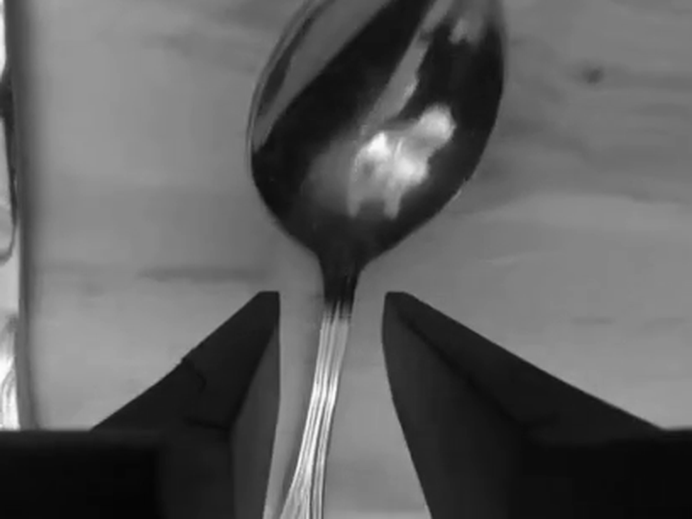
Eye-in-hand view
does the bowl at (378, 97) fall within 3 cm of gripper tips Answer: No
